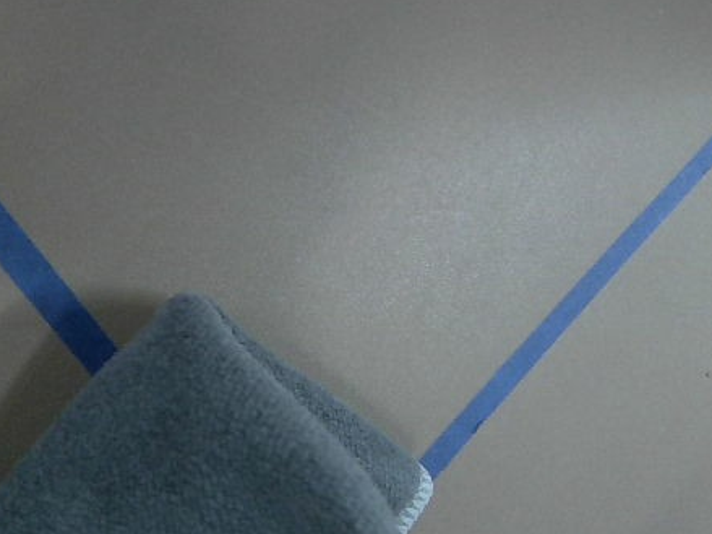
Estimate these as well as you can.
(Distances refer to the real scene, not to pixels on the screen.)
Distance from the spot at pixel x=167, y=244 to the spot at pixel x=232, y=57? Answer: 61 mm.
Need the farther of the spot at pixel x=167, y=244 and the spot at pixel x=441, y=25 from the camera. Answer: The spot at pixel x=441, y=25.
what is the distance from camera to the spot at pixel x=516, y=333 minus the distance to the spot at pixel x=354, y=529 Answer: 102 mm.
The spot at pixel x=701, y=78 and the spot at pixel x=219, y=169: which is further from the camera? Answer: The spot at pixel x=701, y=78.
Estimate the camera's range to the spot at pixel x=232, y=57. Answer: 228 mm.
